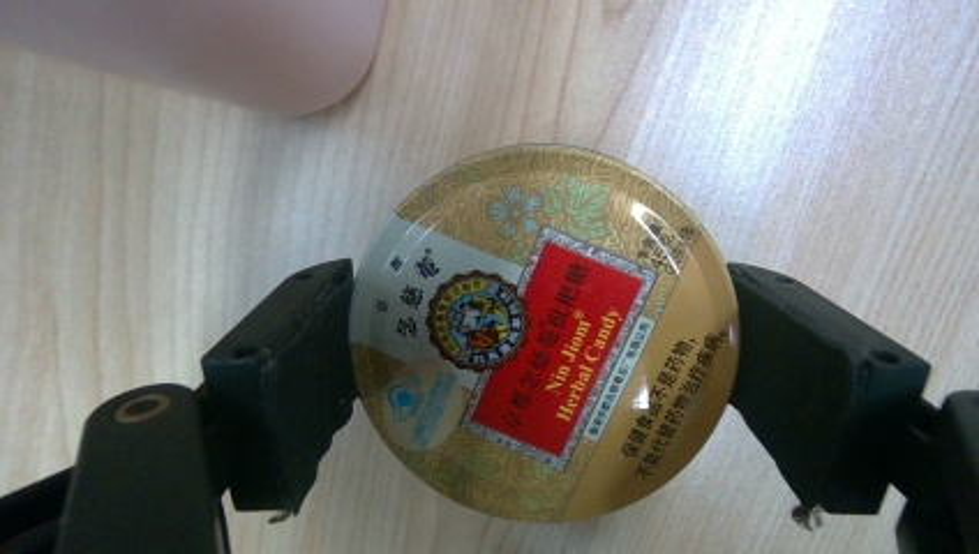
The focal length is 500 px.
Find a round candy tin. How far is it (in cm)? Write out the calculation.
Pixel: (546, 308)
Edges: (352, 333), (735, 333)
Span in pixels = 735 − 352 = 383 px
Real span ≈ 6.6 cm
Distance from the camera = focal length × real span ÷ span in pixels = 500 × 6.6 ÷ 383 = 8.6 cm
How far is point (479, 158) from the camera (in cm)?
8.3
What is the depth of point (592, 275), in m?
0.082
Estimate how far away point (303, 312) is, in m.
0.078
